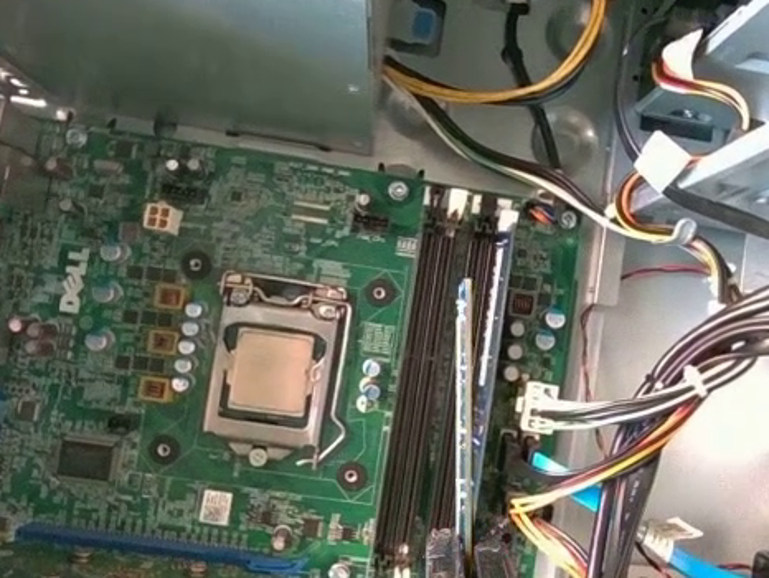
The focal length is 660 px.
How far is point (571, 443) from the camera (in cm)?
28.3
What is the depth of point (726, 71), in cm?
23.8
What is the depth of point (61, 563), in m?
0.23
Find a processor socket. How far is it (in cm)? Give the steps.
Pixel: (276, 360)
Endpoints: (265, 448), (288, 281)
Size in pixels = √((288 - 265)² + (448 - 281)²) = 169 px
Physical size ≈ 6.8 cm
Distance = focal length × physical size / size in pixels = 660 × 6.8 / 169 = 26.6 cm
